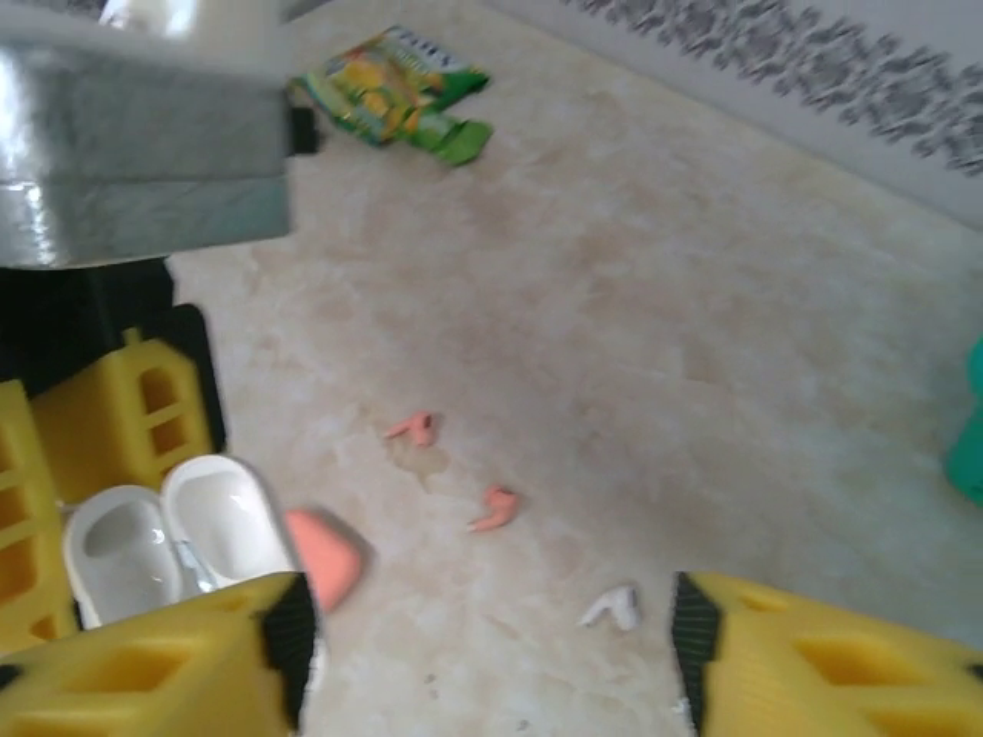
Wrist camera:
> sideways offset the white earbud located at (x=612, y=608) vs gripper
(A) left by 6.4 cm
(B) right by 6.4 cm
B
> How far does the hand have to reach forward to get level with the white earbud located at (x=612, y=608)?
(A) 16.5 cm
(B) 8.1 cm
A
